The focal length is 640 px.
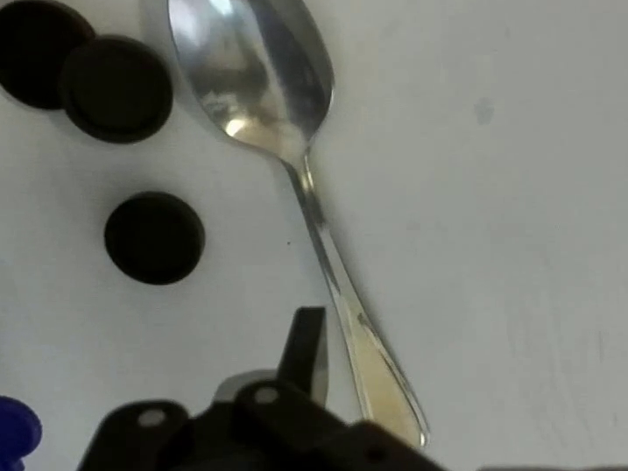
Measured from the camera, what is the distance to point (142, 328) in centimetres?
23.7

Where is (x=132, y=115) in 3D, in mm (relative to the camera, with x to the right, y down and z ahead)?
(-54, -36, 201)

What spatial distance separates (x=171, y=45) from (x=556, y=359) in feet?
0.550

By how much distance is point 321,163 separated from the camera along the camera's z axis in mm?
208

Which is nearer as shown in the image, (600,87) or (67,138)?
(600,87)

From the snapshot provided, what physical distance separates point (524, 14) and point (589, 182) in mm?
58

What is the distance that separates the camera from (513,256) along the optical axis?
214mm

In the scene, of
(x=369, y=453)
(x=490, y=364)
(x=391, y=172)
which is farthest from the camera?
(x=490, y=364)

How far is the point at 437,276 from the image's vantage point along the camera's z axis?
0.717 feet

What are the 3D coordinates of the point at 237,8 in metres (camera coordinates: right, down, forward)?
(-0.020, -0.060, 0.175)

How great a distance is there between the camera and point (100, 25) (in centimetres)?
19.9

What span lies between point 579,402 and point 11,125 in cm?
21.7

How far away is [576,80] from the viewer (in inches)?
7.49

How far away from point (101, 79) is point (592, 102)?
14.8cm

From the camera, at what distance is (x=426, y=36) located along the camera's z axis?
0.624 feet

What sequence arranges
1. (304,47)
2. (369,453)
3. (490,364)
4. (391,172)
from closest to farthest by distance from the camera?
1. (369,453)
2. (304,47)
3. (391,172)
4. (490,364)

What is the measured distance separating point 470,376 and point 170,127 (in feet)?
0.446

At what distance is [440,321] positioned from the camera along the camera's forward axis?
0.225m

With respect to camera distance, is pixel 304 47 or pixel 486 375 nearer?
pixel 304 47

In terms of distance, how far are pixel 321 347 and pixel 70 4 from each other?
0.425 ft

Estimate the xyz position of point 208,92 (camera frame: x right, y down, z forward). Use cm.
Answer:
(-3.0, -4.2, 19.2)

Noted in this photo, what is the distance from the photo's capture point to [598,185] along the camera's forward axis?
201 millimetres

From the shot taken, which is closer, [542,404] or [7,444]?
[7,444]
